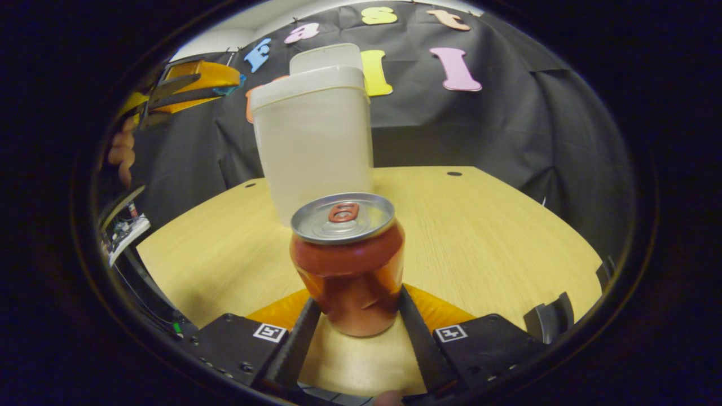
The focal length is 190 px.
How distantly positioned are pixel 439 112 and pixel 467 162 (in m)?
0.27

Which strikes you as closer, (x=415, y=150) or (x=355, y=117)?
(x=355, y=117)

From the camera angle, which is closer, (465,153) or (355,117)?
(355,117)

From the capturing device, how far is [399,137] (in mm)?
671

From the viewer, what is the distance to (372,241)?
0.264 ft

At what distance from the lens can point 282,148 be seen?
261 mm

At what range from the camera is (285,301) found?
0.348ft

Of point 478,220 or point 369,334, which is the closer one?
point 369,334

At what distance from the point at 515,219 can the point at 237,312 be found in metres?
0.47

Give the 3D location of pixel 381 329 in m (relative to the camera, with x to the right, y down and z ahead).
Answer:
(0.014, 0.108, 0.112)

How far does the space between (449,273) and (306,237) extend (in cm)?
17.7

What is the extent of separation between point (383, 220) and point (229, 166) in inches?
49.73

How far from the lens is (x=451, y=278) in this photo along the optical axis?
0.17m

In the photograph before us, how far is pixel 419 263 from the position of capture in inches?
8.18

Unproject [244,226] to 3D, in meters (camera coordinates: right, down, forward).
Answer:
(-0.267, 0.045, 0.339)

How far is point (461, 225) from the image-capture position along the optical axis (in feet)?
0.90

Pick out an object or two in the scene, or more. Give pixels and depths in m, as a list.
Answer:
- light wooden table (479, 225): 0.263 m

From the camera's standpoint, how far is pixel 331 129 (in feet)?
0.81
